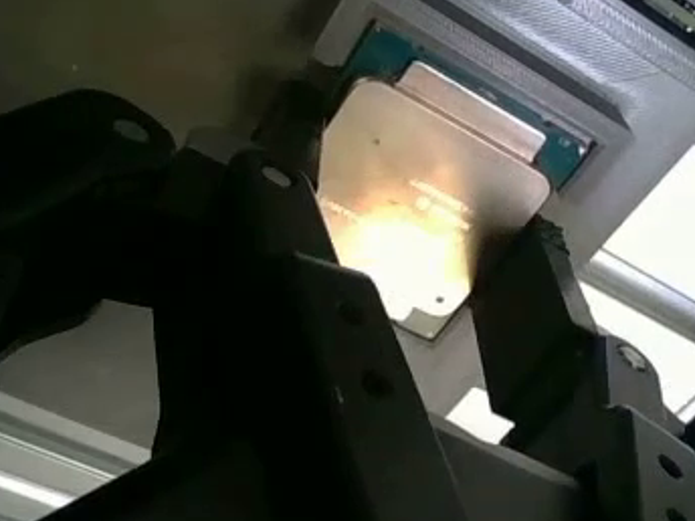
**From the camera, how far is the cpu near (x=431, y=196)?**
From the lens, the cpu near (x=431, y=196) is about 5.7 in away.

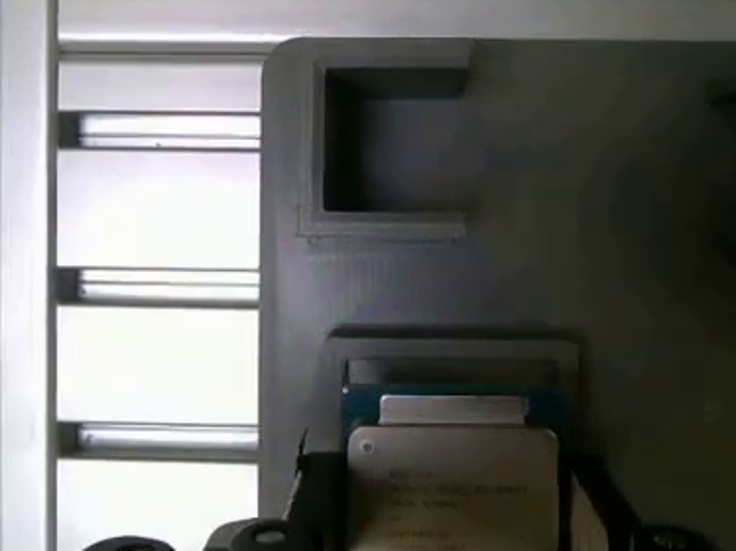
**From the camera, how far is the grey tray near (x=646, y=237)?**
From the lens, the grey tray near (x=646, y=237) is about 7.3 in away.

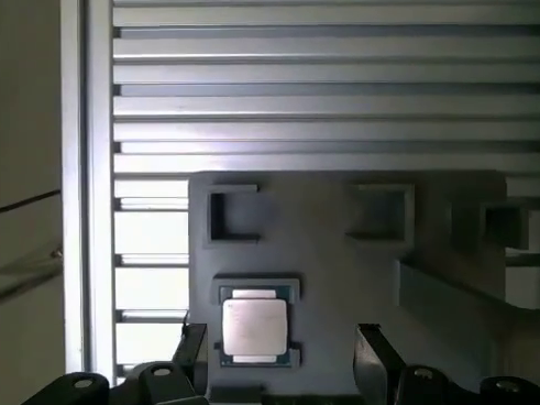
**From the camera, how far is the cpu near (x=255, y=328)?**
From the lens, the cpu near (x=255, y=328) is about 11.2 in away.

